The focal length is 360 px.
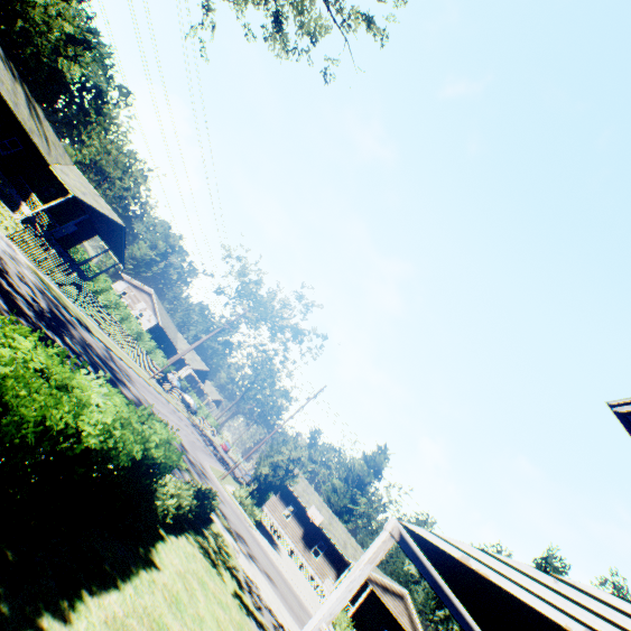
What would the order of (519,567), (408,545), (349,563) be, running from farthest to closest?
(349,563) > (408,545) > (519,567)

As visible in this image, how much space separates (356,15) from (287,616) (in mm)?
28216

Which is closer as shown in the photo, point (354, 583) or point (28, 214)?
point (354, 583)

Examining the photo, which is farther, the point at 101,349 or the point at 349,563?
the point at 349,563

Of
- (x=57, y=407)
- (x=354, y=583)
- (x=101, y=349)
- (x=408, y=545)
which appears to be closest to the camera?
(x=57, y=407)

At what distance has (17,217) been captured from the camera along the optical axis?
2934 centimetres

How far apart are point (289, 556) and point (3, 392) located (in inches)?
1797

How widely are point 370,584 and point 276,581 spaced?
1990 cm

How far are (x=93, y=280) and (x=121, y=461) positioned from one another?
48495 mm

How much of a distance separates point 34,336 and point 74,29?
64097 millimetres

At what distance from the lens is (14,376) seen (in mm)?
2908

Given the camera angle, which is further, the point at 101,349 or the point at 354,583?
the point at 101,349

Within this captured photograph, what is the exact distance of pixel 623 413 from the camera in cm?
600

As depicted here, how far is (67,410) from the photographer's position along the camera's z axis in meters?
3.84

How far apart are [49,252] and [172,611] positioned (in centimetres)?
2075

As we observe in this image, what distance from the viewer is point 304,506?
43.0m

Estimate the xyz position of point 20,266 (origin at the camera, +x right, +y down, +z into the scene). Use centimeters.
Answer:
(-1363, -233, 1708)

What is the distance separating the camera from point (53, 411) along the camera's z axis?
343 cm

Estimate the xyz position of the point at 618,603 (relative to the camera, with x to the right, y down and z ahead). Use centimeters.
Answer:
(371, 351, 442)

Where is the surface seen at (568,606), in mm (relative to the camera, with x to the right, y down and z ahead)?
(3315, 3788, 4737)

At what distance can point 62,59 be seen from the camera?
169ft

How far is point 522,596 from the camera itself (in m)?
5.22

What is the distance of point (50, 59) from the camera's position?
57777 mm
